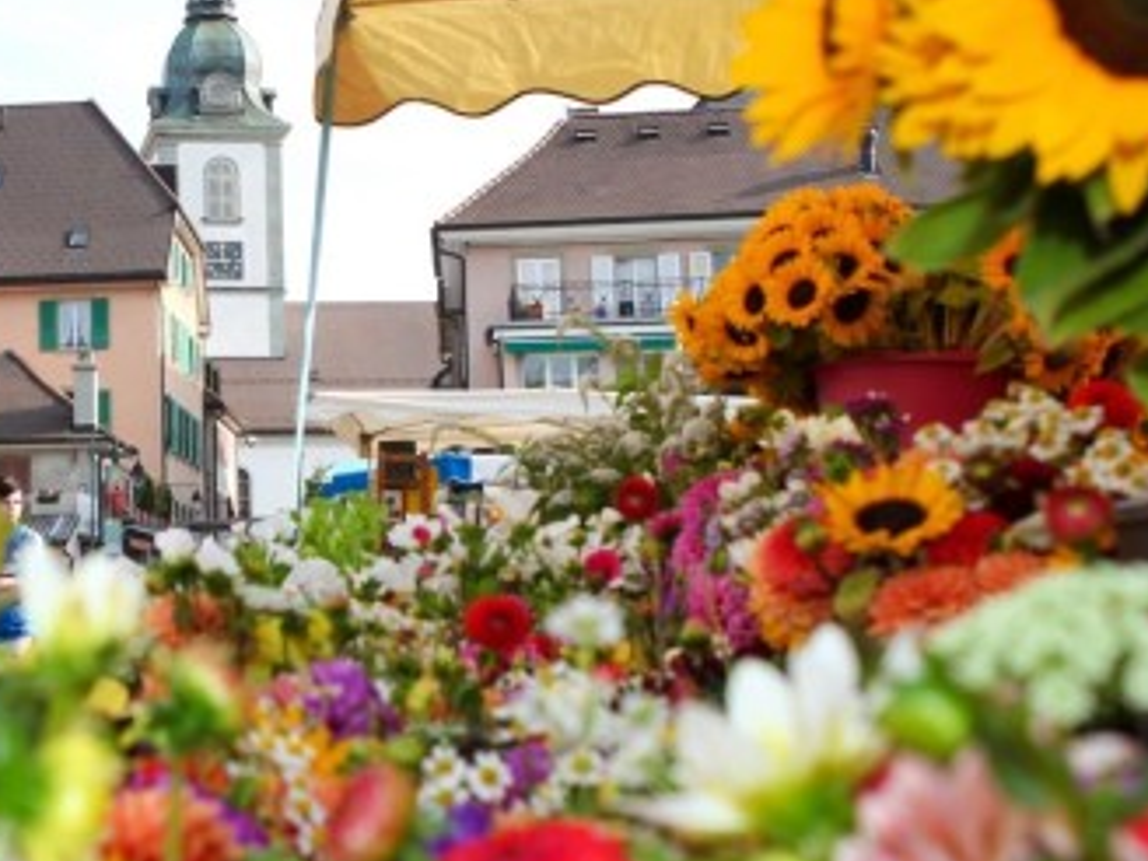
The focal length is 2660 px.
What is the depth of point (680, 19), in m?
5.028
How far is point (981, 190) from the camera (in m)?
1.898
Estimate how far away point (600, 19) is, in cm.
504.0
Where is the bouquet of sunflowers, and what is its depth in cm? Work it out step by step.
Pixel: (834, 299)
Edge pixels: (673, 309), (1002, 285)
Apparent span = sqrt((1002 - 673)^2 + (309 - 285)^2) = 330 px
Real span ≈ 42.9 cm
Depth = focal length * real span / apparent span = 2660 * 42.9 / 330 = 345.8 cm
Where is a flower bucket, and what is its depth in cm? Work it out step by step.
Pixel: (911, 383)
Edge pixels: (817, 379), (1006, 390)
Apparent span = sqrt((1006 - 817)^2 + (390 - 379)^2) = 189 px
Real span ≈ 23.5 cm
Depth = focal length * real span / apparent span = 2660 * 23.5 / 189 = 330.7 cm
